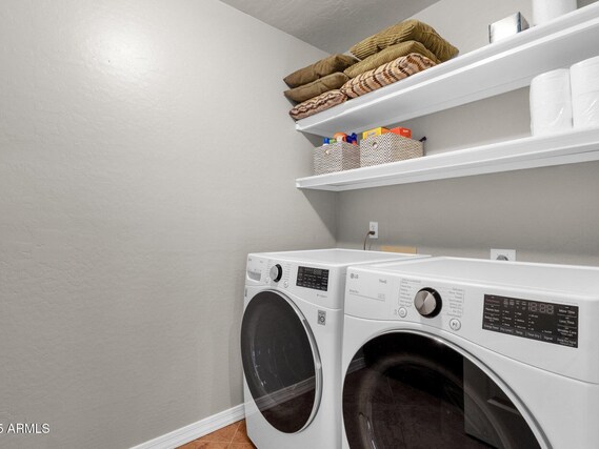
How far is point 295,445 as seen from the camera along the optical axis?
3.84ft

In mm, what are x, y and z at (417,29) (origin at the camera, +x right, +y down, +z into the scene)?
(511, -841, 1320)

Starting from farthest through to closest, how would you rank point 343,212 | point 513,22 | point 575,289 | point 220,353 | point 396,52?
point 343,212 → point 220,353 → point 396,52 → point 513,22 → point 575,289

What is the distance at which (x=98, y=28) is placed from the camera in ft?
4.33

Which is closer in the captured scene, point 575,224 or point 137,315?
point 575,224

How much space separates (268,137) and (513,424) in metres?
1.64

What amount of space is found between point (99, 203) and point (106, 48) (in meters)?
0.65

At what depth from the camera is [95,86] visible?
1312mm

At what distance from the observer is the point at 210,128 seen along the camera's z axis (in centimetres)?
162

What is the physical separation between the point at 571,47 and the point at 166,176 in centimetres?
166

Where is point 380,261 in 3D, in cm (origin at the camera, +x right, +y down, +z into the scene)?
(32, 14, 120)

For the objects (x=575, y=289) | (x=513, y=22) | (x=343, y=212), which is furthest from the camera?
(x=343, y=212)

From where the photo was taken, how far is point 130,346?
1379 millimetres

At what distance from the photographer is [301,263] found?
119 cm

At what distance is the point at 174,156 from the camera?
59.3 inches

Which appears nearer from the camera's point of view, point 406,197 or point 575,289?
point 575,289

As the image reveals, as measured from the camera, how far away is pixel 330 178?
1.73 m

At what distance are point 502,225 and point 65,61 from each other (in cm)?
194

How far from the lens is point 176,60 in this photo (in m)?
1.52

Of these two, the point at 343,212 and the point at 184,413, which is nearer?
the point at 184,413

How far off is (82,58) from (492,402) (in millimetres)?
1771

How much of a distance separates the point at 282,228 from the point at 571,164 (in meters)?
1.38

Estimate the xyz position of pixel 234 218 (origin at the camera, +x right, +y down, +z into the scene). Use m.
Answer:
(-0.35, -0.03, 1.69)
